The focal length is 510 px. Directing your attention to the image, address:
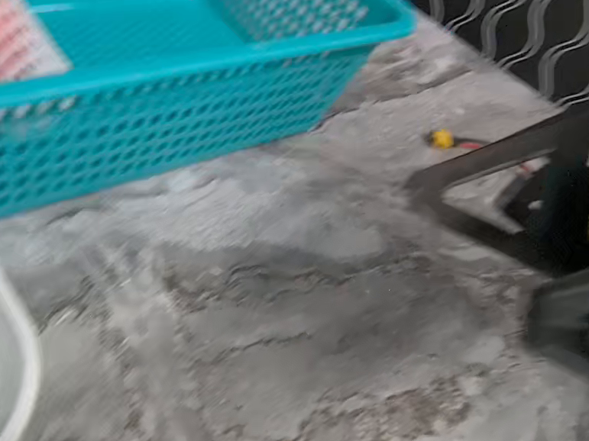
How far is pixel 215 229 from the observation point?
13.28 inches

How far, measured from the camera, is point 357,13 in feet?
1.319

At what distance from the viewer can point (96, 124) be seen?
0.868 feet

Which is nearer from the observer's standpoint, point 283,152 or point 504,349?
point 504,349

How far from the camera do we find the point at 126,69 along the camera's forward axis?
0.238 metres

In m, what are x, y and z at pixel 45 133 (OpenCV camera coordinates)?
(-0.123, -0.040, 0.248)

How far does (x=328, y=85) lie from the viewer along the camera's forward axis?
0.382 meters

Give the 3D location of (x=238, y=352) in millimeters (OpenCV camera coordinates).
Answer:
(-33, 70, 284)

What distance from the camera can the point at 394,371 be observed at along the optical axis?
1.007 ft

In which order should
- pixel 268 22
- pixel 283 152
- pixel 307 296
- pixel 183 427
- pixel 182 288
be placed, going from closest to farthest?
pixel 183 427, pixel 182 288, pixel 307 296, pixel 283 152, pixel 268 22

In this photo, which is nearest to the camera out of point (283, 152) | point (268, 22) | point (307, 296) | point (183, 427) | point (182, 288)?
point (183, 427)

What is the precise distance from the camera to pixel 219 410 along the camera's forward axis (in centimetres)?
25.8

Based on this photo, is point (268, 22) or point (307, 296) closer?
point (307, 296)

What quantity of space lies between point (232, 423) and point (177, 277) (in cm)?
9.0

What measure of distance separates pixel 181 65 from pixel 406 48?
0.390 meters

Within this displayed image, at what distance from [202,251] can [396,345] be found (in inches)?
5.26

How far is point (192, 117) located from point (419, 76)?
0.319 metres

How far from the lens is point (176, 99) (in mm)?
286

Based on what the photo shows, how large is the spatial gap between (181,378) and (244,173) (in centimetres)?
16.2

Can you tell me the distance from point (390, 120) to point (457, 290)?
0.583 feet

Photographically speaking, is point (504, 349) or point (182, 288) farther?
point (504, 349)

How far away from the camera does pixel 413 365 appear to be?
1.029 feet

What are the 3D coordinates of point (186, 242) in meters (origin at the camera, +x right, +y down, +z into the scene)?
(-0.070, 0.013, 0.324)
